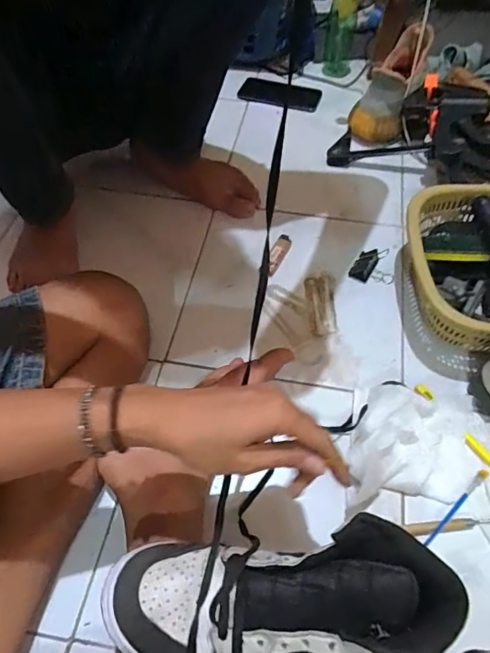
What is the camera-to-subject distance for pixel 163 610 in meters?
0.34

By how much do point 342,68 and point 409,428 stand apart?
2.658 feet

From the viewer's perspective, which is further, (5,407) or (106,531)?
(106,531)

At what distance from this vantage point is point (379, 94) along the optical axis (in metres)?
0.78

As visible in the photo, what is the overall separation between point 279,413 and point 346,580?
161 millimetres

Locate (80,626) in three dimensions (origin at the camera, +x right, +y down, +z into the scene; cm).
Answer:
(-15.3, 28.0, 41.3)

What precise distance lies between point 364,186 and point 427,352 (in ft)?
1.07

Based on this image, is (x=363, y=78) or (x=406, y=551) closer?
(x=406, y=551)

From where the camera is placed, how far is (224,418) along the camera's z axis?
0.30 meters

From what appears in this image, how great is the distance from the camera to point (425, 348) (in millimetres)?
584

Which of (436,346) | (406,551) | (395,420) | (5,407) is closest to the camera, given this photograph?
(5,407)

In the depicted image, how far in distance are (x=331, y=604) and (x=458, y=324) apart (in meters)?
0.34

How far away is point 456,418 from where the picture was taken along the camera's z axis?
0.51m

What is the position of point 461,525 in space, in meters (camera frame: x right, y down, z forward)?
(0.225, 0.207, 0.456)

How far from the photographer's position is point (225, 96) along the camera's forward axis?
2.928 ft

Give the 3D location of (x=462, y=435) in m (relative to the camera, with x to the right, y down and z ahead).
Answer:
(0.246, 0.124, 0.501)

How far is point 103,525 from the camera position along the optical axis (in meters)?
0.46

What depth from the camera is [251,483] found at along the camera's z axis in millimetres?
498

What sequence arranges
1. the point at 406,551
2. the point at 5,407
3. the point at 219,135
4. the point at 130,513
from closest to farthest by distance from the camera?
the point at 5,407 < the point at 406,551 < the point at 130,513 < the point at 219,135

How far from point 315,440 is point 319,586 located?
13.2cm

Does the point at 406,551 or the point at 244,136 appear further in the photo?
the point at 244,136

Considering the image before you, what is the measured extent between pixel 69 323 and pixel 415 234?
42.3 cm

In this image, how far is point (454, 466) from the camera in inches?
19.09
